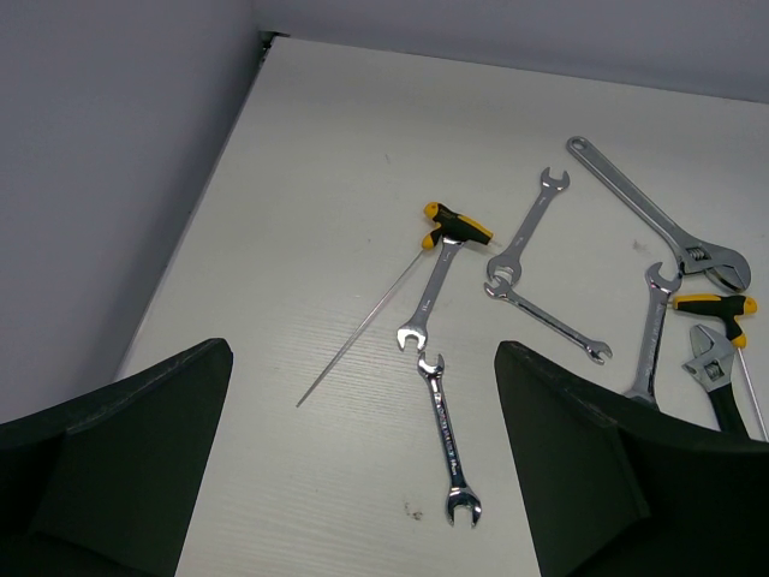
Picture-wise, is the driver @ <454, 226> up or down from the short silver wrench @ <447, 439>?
up
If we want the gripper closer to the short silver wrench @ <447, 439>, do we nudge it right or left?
right
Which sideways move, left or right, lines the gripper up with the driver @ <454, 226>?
right
